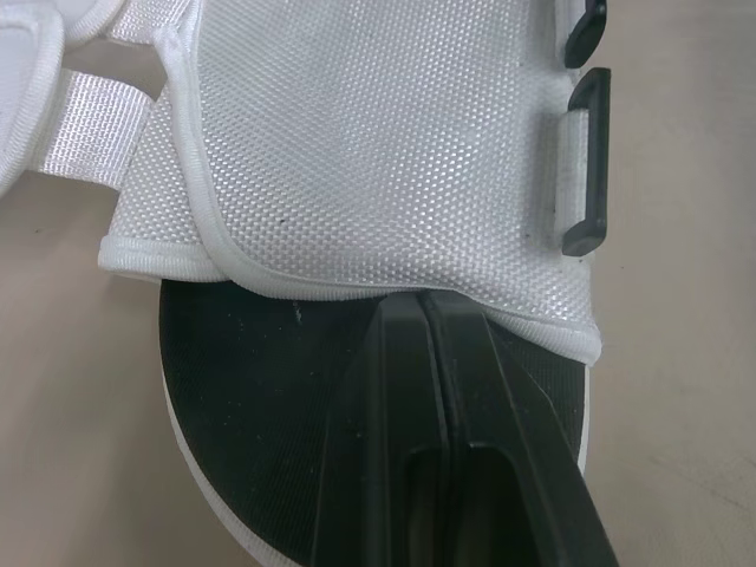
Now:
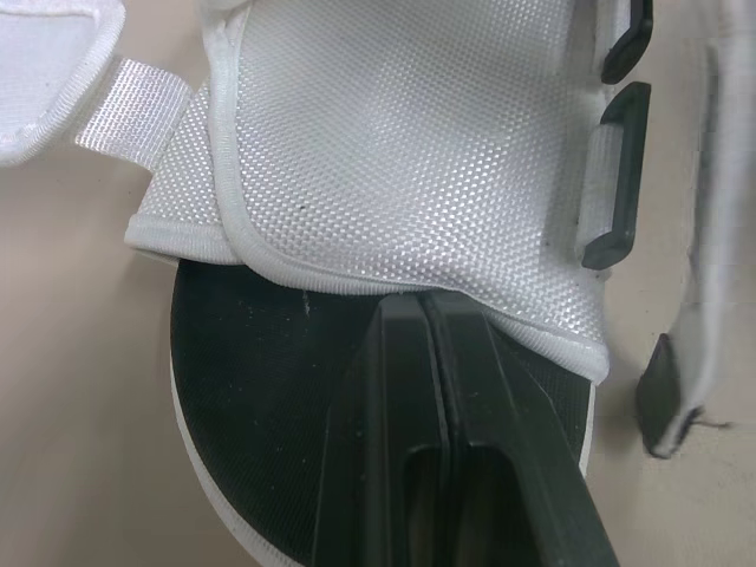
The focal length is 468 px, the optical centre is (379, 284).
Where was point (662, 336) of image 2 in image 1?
moved
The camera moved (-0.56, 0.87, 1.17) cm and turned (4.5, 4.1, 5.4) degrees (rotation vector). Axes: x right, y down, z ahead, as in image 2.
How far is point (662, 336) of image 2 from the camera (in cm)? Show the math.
Match in image 1: it moved, so can't triangulate
Estimated depth ≈ 10.1 cm
